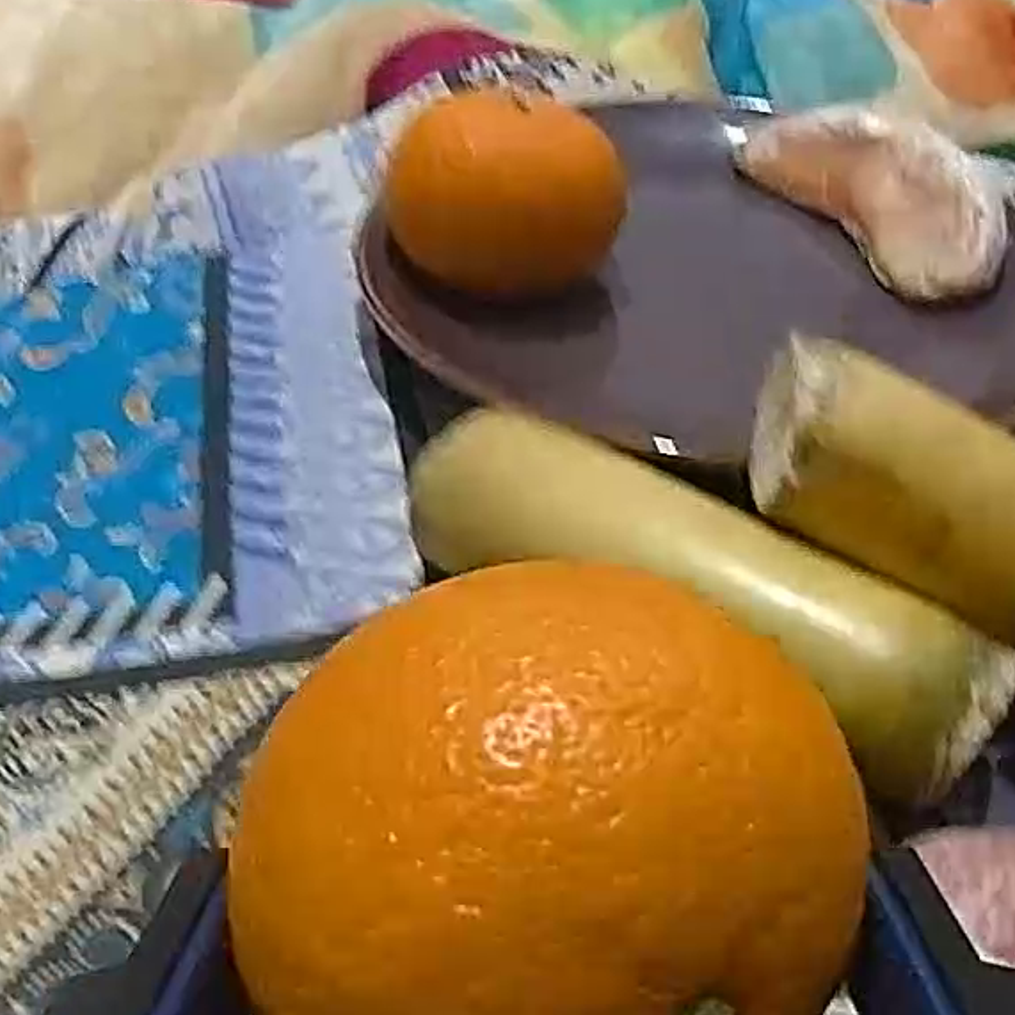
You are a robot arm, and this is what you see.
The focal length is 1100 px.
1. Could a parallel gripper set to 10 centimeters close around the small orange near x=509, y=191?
Yes.
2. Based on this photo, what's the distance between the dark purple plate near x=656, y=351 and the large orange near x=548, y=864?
Estimated: 20.1 centimeters.
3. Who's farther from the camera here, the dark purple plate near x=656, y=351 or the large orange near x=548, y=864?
The dark purple plate, I'd say.
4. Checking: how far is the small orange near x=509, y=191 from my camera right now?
Roughly 25.0 centimeters.
